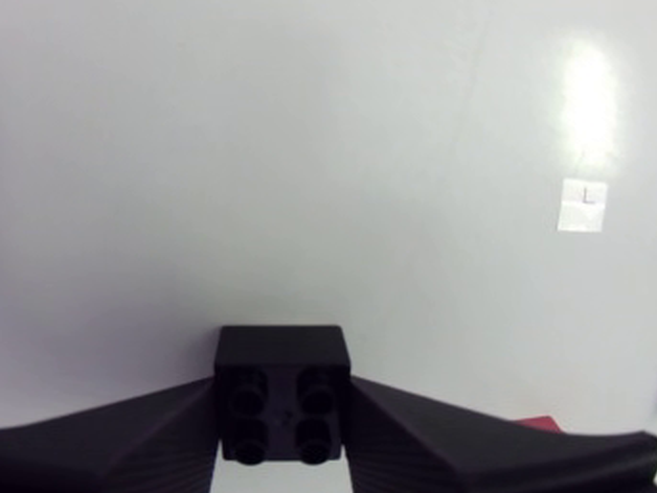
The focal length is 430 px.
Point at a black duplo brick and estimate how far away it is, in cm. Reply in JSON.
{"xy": [284, 365], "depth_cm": 9.7}
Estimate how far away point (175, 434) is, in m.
0.067
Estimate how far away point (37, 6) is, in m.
0.082
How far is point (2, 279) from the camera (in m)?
0.108
